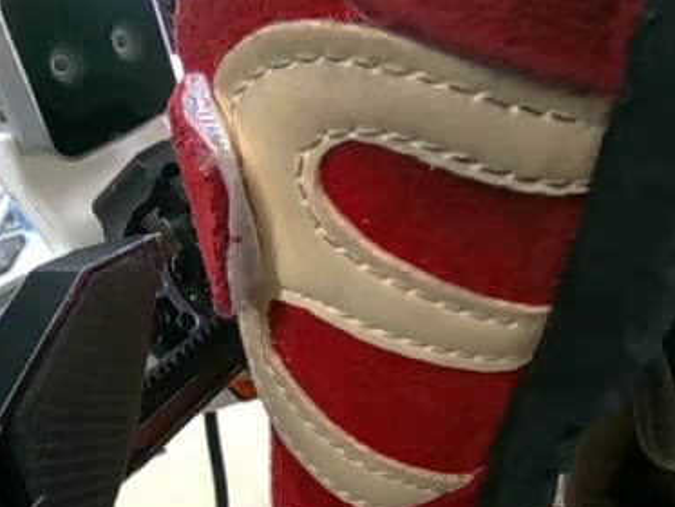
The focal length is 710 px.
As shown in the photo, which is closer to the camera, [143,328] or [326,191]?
[326,191]

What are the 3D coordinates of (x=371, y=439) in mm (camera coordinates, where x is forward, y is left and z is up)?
(88, -4, -23)

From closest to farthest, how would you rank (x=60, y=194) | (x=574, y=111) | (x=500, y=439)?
(x=574, y=111) < (x=500, y=439) < (x=60, y=194)

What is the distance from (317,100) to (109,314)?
3.9 centimetres

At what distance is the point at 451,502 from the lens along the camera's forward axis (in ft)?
0.300

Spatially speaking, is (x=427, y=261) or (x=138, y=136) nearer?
(x=427, y=261)

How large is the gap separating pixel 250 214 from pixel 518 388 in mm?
36

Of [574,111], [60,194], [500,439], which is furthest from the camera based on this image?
[60,194]

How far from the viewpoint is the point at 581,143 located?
6.0cm

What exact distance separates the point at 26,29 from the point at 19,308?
101 millimetres

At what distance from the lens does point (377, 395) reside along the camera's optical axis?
0.084 metres

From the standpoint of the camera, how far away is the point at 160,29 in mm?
184

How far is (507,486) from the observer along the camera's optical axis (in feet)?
0.289

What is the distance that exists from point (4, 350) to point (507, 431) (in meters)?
0.055

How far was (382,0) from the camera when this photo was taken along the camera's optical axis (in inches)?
2.43

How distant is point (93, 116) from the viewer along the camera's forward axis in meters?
0.170

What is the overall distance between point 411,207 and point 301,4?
0.073 ft

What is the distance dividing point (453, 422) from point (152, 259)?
50mm

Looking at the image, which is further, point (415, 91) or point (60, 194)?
point (60, 194)

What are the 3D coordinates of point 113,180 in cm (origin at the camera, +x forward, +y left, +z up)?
(17.6, 5.6, 1.8)

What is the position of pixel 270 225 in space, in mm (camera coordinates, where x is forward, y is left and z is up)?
(80, 8, 3)

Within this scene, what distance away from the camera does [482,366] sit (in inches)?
3.01

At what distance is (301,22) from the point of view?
67 millimetres
